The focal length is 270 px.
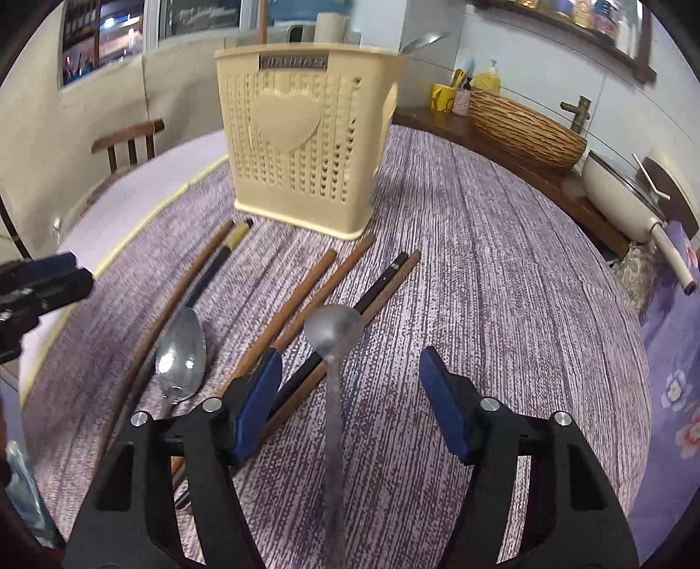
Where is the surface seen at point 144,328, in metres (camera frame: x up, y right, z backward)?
(-0.032, -0.144, -0.146)

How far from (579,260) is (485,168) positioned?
0.236 meters

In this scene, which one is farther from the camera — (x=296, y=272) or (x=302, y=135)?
(x=296, y=272)

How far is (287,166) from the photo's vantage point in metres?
0.192

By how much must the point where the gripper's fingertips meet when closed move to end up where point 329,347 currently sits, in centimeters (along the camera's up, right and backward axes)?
(-0.1, -1.4, -2.4)

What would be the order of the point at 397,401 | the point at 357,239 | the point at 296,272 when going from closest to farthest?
the point at 397,401
the point at 296,272
the point at 357,239

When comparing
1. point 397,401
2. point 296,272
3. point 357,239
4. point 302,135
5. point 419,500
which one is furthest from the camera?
point 357,239

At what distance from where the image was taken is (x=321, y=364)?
0.147m

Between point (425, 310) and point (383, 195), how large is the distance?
153 millimetres

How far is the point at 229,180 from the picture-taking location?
27.9 centimetres

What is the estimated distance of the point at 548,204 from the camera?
0.367 m

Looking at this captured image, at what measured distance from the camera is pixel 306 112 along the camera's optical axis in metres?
0.153

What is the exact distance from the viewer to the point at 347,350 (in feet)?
0.516

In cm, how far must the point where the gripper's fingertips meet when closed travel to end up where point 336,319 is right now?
4.0

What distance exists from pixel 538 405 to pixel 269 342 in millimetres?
187

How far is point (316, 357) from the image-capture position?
0.497 feet

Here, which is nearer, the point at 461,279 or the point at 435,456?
the point at 435,456

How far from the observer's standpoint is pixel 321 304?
0.586 feet

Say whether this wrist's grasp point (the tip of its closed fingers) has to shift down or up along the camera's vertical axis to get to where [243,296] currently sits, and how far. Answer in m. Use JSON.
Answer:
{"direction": "up", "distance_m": 0.027}

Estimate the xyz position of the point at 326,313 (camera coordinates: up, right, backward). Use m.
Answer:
(-0.019, -0.016, -0.169)

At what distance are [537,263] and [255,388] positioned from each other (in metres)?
0.294

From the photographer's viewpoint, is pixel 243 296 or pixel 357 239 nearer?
pixel 243 296

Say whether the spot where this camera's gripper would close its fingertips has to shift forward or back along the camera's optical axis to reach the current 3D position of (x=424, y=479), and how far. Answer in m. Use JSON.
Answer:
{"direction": "back", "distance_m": 0.018}

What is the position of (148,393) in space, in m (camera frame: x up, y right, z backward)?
(-0.066, -0.122, -0.118)

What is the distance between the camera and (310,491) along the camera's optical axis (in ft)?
0.336

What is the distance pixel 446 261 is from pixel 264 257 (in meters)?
0.153

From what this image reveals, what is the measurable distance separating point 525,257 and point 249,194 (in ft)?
0.944
